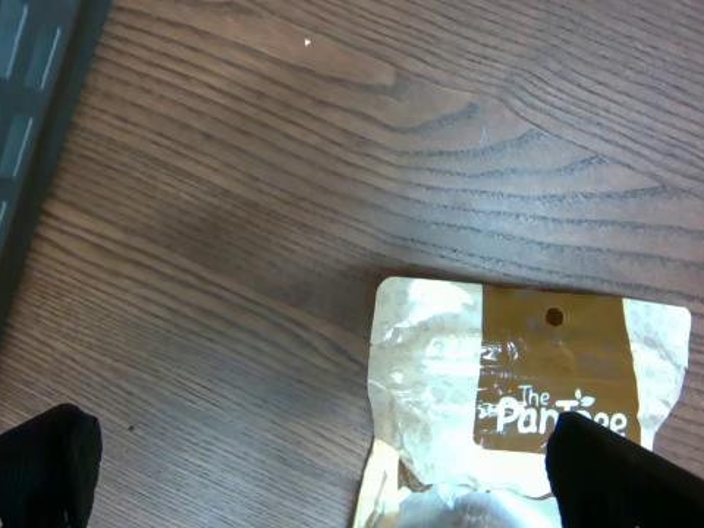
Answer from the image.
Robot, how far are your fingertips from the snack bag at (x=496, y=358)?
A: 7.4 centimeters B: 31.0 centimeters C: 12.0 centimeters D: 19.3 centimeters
C

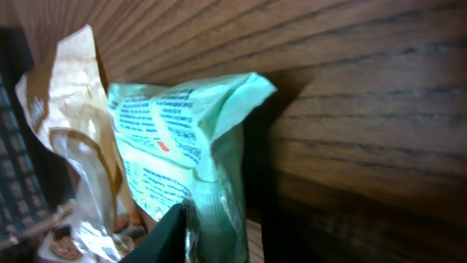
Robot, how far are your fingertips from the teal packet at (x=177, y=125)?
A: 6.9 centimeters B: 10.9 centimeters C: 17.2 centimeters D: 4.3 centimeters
D

